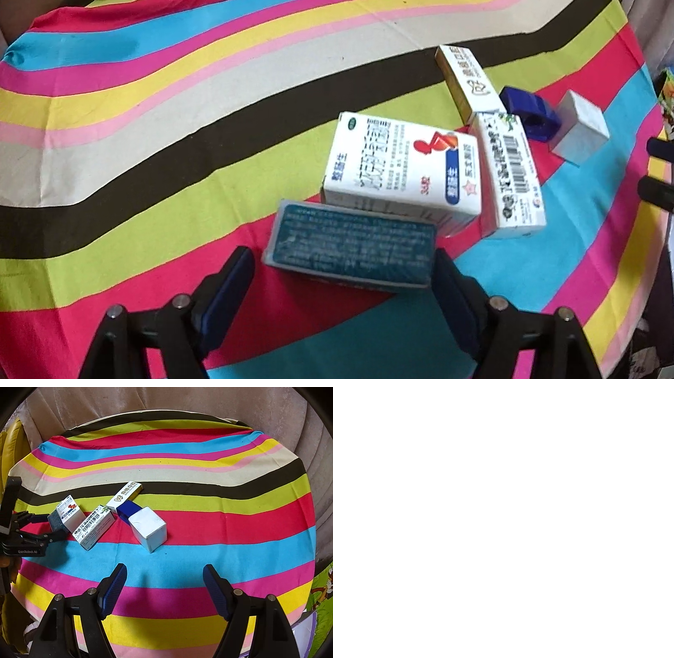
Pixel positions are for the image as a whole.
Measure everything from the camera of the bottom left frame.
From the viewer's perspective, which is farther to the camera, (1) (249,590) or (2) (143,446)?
(2) (143,446)

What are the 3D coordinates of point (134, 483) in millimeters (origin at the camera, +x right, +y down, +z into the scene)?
(-60, -91, 237)

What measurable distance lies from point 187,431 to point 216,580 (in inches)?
18.86

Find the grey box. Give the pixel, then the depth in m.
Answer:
[149,526], 0.151 m

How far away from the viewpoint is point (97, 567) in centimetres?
16.4

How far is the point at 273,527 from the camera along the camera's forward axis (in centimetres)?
18.9

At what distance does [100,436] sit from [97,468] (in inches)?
7.14

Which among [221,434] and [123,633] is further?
[221,434]

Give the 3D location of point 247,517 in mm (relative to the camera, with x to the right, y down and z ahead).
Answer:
(162, -25, 214)

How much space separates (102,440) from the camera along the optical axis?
0.356 m

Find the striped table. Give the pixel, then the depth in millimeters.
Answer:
(187,449), 357 millimeters

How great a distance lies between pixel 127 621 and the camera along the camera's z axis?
127mm

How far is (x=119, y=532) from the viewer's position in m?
0.196

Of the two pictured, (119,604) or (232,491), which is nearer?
(119,604)

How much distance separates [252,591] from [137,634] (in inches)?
6.79

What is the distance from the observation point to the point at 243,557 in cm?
17.2

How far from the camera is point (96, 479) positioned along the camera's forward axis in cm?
27.9

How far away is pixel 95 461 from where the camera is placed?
0.338 meters

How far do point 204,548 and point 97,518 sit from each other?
17.0 centimetres
